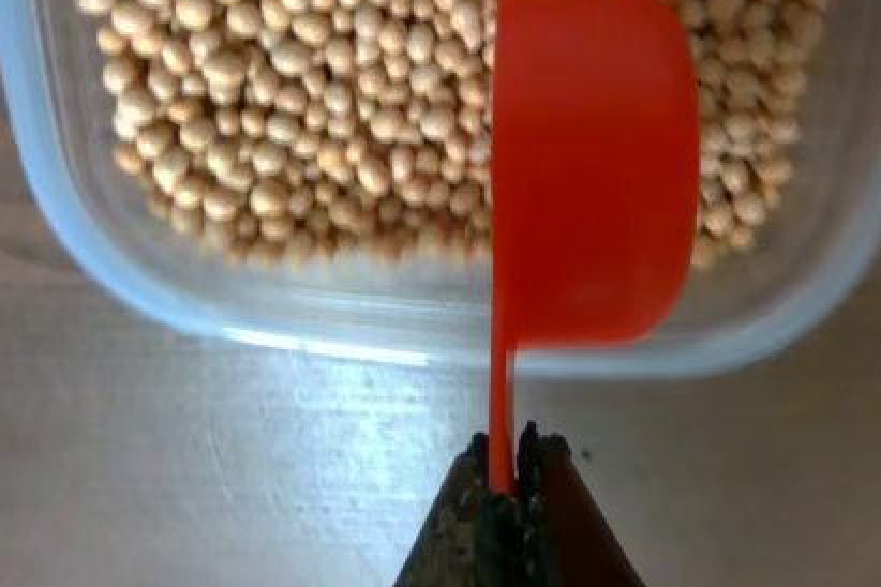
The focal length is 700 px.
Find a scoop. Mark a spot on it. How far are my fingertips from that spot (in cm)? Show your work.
Where the fingertips would meet: at (489, 506), depth ≈ 9.5 cm
Scoop: at (594, 80), depth ≈ 9.0 cm
Ahead = object depth - fingertip depth = 9.0 - 9.5 = -0.5 cm
Right of the fingertips ≈ 1.4 cm
Down from the fingertips ≈ -5.7 cm
Straight-line distance = √(ahead² + right² + down²) = √((-0.5)² + 1.4² + (-5.7)²) = 5.9 cm
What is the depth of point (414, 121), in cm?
14.3
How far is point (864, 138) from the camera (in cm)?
12.4
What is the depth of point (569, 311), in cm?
9.1
